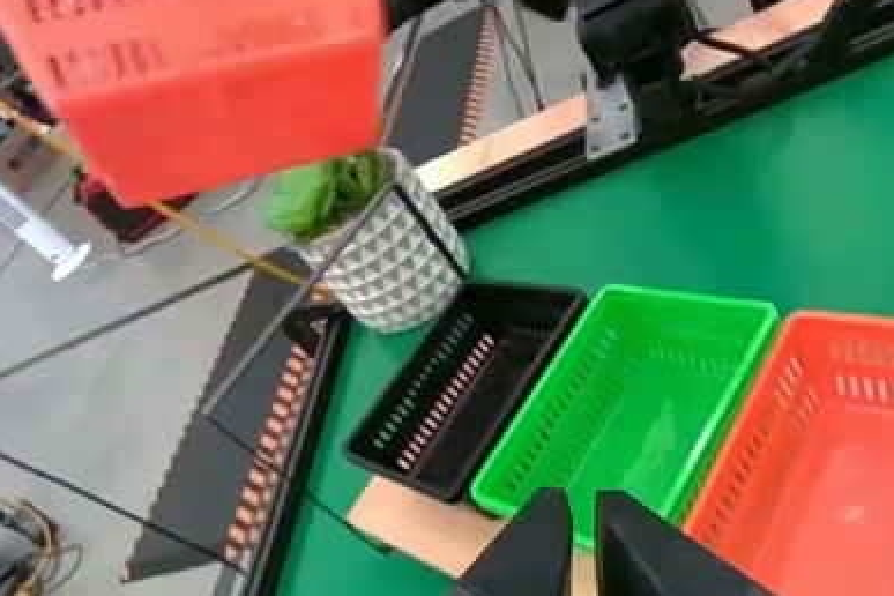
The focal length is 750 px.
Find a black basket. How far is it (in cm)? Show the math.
Location: (423, 440)
Edge pixels: (398, 479), (523, 285)
Size in the image = √((523 − 398)² + (479 − 285)²) = 231 px
Physical size ≈ 16.0 cm
Depth = focal length × physical size / size in the image = 750 × 16.0 / 231 = 51.9 cm
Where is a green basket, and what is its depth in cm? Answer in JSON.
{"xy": [622, 419], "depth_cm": 46.2}
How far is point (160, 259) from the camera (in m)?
3.969
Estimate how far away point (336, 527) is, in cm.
62.6
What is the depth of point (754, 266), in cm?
57.4
